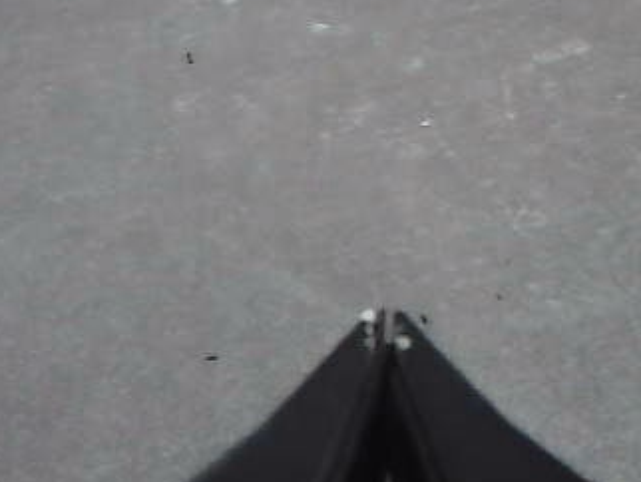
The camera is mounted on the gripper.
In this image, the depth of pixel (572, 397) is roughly 277 millimeters.
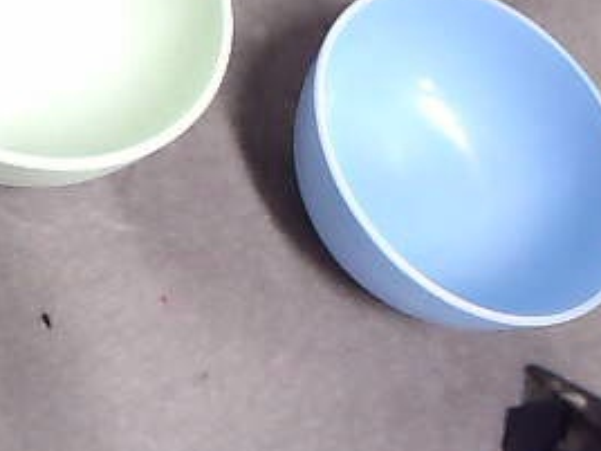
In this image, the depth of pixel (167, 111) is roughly 325 millimeters.
